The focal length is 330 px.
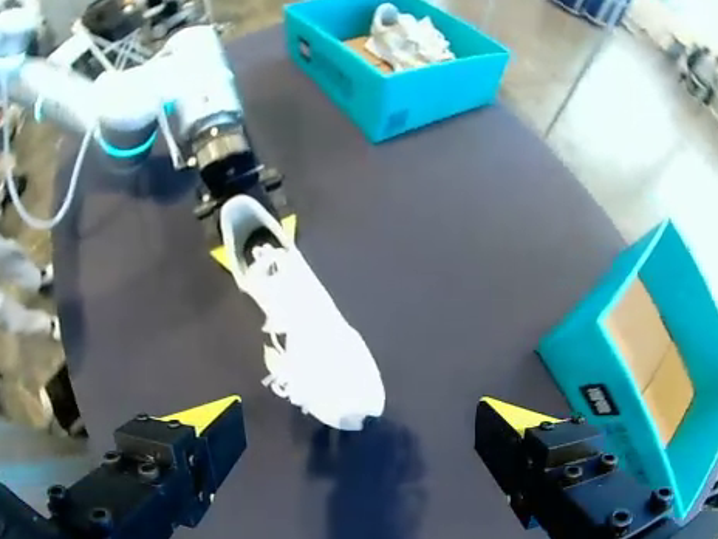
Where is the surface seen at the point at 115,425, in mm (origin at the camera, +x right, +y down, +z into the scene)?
(-357, 221, 335)

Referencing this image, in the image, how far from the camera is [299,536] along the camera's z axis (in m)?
0.298

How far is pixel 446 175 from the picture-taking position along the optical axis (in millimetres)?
508

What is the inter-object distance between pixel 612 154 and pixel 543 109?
0.621m

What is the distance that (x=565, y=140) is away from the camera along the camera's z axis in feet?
5.489

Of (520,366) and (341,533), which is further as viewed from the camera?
(520,366)

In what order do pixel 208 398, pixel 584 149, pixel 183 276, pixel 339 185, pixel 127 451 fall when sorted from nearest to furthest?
1. pixel 127 451
2. pixel 208 398
3. pixel 183 276
4. pixel 339 185
5. pixel 584 149

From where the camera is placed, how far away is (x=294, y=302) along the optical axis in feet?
1.071

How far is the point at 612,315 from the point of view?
1.365 ft

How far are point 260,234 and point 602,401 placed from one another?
1.605 ft

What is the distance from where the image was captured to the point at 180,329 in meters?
0.397

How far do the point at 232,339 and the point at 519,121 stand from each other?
2.210 feet

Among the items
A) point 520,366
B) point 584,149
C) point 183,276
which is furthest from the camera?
point 584,149

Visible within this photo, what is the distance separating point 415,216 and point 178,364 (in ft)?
1.306

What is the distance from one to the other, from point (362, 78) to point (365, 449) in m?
0.519

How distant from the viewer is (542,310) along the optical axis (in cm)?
42.3

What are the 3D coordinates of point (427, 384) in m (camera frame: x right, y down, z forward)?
(0.086, 0.143, 0.382)

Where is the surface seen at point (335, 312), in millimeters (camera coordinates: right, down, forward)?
(-25, 45, 344)

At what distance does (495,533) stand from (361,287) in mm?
394

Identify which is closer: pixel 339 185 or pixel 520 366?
pixel 520 366

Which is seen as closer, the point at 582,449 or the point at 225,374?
the point at 582,449

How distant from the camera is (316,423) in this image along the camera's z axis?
36.0 cm

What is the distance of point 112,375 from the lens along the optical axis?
1.191 ft
